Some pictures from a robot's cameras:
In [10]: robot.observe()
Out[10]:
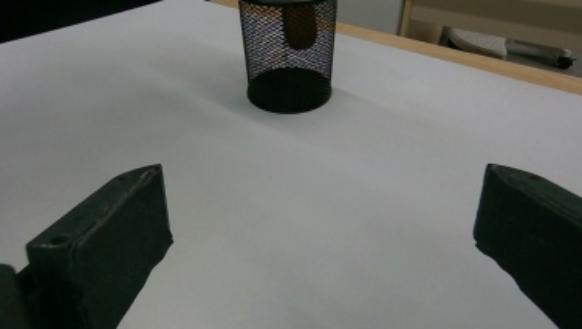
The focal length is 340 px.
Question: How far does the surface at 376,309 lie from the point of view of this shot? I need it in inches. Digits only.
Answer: 6.6

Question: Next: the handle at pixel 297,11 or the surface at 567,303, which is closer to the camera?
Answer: surface at 567,303

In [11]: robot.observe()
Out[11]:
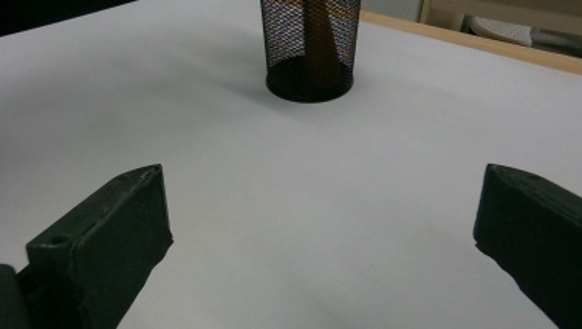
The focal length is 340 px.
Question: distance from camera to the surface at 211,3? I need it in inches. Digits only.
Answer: 20.2

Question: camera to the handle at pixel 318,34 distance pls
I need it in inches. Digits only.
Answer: 10.1

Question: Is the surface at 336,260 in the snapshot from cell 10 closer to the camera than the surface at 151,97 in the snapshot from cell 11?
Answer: yes

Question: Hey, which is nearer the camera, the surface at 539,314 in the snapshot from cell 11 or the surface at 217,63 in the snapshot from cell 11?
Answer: surface at 539,314 in the snapshot from cell 11

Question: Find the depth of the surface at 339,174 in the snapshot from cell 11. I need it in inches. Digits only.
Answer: 8.9

